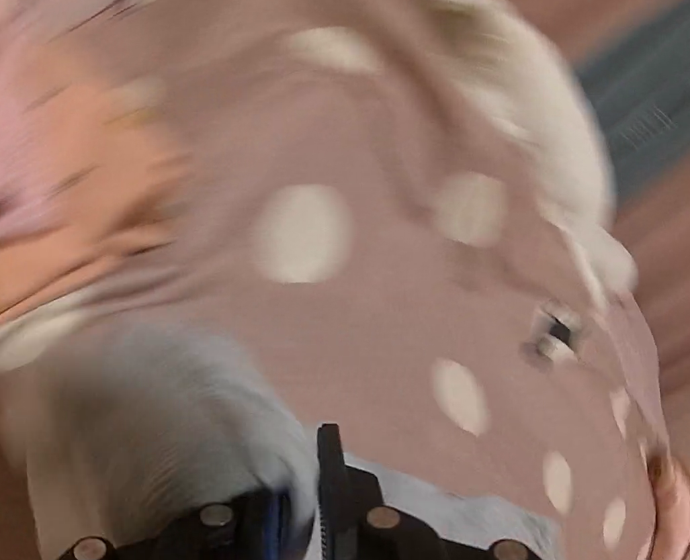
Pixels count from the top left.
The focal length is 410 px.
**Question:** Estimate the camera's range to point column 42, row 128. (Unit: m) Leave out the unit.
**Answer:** 0.154

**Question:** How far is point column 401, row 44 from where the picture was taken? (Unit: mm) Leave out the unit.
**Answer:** 340

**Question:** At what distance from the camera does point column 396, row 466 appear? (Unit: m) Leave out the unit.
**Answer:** 0.279

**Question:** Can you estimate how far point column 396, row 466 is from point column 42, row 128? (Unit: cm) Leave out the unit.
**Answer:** 30.8

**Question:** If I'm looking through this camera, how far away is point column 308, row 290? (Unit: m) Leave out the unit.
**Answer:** 0.308

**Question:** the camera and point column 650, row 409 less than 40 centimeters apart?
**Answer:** No

